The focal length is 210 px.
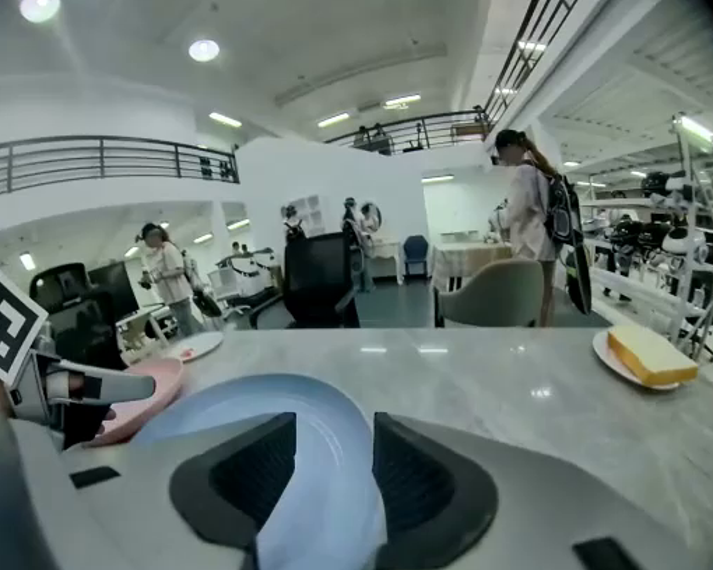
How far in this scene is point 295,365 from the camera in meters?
0.321

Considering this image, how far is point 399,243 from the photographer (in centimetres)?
367.3

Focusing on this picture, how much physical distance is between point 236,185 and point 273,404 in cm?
530.8

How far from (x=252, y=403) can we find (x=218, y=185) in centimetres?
500.2

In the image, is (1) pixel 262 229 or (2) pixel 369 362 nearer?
(2) pixel 369 362

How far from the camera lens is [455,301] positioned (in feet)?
2.661

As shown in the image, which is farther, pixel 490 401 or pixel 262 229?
pixel 262 229

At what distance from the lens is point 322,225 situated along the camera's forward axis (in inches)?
154.94

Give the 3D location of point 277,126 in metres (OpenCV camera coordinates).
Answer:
(-2.287, -4.979, 5.564)

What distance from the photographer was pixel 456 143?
445.5 centimetres

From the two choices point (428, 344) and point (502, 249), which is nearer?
point (428, 344)

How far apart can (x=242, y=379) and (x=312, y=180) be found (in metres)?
4.209

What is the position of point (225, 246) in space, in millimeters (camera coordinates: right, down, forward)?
(-2701, -865, 3940)

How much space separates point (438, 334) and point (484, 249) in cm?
136.4

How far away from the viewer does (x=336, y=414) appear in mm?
192

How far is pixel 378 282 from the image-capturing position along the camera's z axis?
3.988m

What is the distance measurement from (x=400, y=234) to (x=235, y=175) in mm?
3911

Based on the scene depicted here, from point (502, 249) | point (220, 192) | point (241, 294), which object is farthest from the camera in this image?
point (220, 192)

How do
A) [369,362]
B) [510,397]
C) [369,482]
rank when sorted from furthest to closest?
1. [369,362]
2. [510,397]
3. [369,482]

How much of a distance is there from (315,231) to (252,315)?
10.432 feet

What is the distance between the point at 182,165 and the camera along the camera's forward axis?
10.418 feet

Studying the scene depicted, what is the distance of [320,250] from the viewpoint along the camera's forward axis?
1.283 meters

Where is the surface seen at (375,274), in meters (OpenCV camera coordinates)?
(0.352, -0.196, 3.940)
